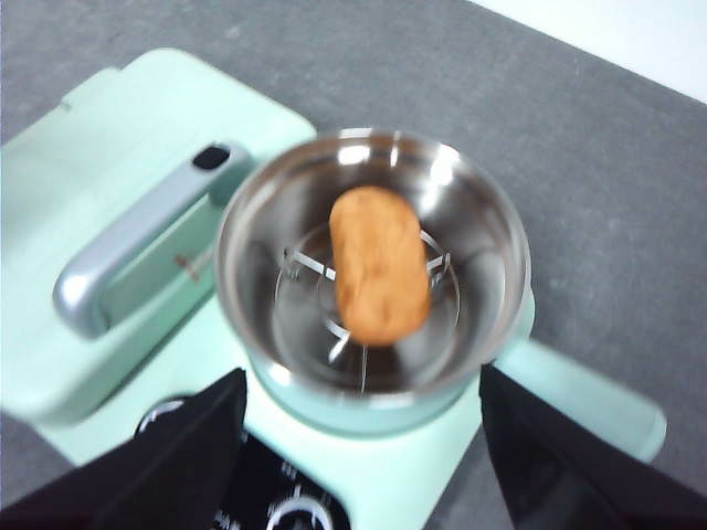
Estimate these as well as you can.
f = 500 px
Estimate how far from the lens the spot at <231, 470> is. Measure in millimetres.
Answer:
That's 108 mm.
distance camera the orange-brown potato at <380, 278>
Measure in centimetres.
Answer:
That's 24.3 cm.
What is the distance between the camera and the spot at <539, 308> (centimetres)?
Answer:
Estimated at 38.8 cm.
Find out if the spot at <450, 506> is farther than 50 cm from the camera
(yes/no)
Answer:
no
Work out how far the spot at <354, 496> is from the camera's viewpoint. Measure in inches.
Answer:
It's 10.6 in away.
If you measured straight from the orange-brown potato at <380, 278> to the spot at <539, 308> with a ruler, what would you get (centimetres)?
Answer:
It's about 19.6 cm.
